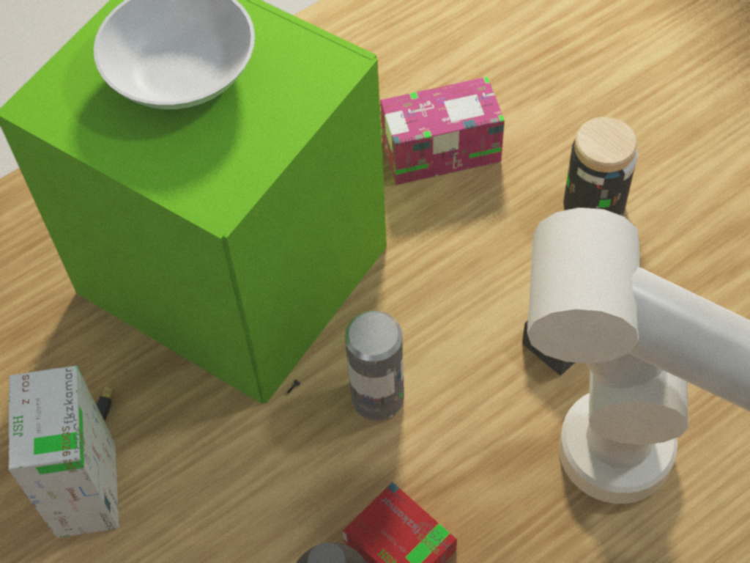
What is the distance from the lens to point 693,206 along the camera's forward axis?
1.39m

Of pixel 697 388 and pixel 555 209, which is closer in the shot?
pixel 697 388

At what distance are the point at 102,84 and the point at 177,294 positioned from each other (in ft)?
0.67

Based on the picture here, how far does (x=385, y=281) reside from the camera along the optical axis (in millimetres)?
1350

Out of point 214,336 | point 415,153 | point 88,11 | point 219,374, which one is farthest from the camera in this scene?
point 88,11

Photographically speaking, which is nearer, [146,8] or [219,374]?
[146,8]

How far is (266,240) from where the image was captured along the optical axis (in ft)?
3.59

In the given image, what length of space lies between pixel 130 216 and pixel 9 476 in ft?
1.06

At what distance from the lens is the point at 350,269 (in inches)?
51.48

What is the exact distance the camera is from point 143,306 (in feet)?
4.14

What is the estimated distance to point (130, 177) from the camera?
3.471 feet

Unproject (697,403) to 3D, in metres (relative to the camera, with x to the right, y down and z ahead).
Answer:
(0.321, 0.121, 1.263)

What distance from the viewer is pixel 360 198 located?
4.063 feet

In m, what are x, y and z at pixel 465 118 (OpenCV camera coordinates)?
(0.097, -0.175, 1.367)

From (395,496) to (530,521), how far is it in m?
0.13

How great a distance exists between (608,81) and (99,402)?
686 millimetres

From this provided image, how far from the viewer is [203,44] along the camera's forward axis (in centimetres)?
112.7
